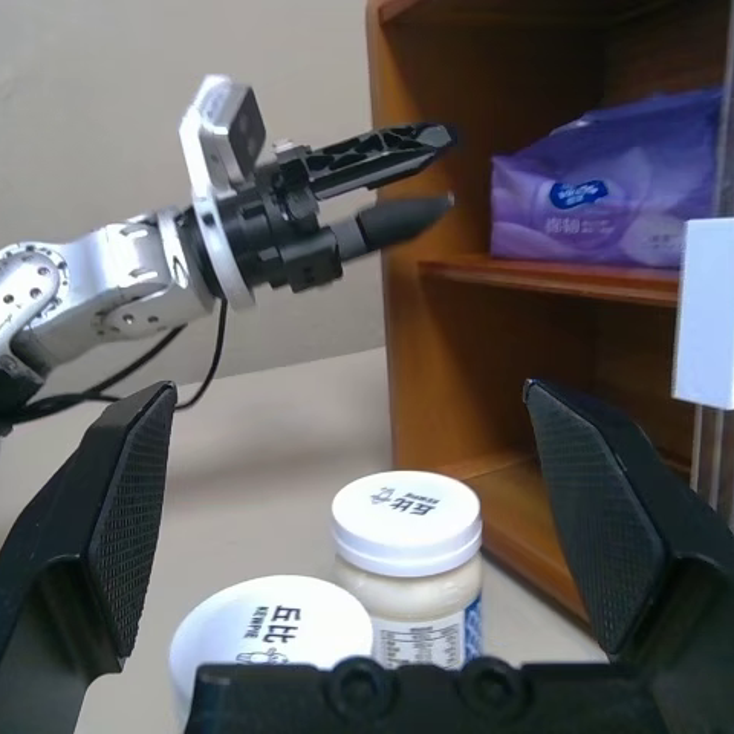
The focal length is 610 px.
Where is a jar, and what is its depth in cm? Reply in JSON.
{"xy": [271, 620], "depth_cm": 17.5}
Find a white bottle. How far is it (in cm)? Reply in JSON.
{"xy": [407, 526], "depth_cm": 21.8}
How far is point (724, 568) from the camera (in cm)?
6.4
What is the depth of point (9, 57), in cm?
83.1
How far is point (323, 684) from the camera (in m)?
0.061
